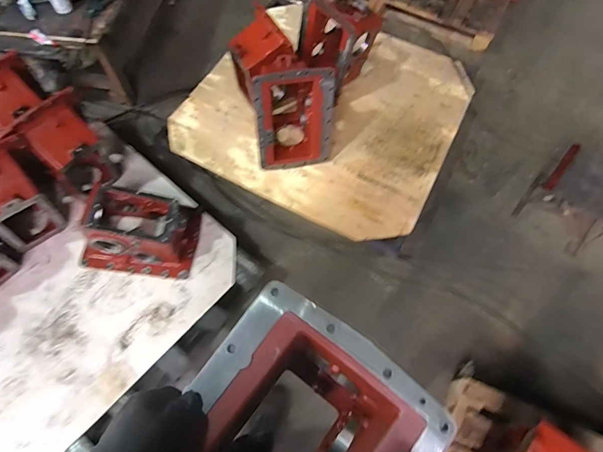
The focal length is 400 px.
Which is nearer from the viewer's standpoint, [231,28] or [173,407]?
[173,407]

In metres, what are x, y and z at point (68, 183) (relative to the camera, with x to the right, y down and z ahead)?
(-0.891, -0.163, 1.460)

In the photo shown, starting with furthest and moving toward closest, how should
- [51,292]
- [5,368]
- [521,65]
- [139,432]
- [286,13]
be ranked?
[521,65] → [286,13] → [51,292] → [5,368] → [139,432]

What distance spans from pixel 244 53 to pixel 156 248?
2.588ft

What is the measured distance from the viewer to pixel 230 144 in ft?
5.301

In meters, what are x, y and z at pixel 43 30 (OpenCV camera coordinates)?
(-0.910, -0.687, 1.337)

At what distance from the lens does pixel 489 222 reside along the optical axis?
1675 millimetres

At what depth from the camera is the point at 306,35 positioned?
1621mm

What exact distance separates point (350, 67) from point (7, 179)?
131.2cm

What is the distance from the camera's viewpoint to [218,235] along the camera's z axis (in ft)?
4.696

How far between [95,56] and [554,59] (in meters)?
2.279

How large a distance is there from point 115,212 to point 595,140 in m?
2.106

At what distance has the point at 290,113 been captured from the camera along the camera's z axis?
1664mm

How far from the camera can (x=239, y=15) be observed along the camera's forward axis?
85.42 inches

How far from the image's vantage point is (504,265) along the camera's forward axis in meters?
1.550

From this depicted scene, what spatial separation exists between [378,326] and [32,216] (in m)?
1.312

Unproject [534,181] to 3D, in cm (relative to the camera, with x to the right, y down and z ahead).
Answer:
(100.1, -19.0, 178.0)

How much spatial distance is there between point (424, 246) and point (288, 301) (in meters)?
1.251

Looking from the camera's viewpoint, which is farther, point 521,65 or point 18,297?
point 521,65

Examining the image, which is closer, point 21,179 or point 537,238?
point 21,179

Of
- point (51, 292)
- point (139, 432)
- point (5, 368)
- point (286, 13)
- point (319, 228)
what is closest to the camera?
point (139, 432)

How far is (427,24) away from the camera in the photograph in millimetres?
2121

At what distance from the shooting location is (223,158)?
1.587 meters
